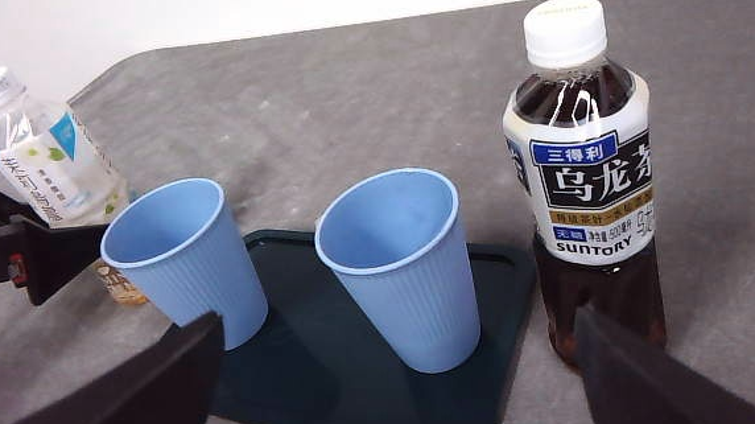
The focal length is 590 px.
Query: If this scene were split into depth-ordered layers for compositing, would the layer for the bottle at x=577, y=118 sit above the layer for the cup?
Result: yes
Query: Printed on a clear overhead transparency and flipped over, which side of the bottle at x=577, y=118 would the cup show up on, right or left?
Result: right
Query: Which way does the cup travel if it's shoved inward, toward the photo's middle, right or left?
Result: right
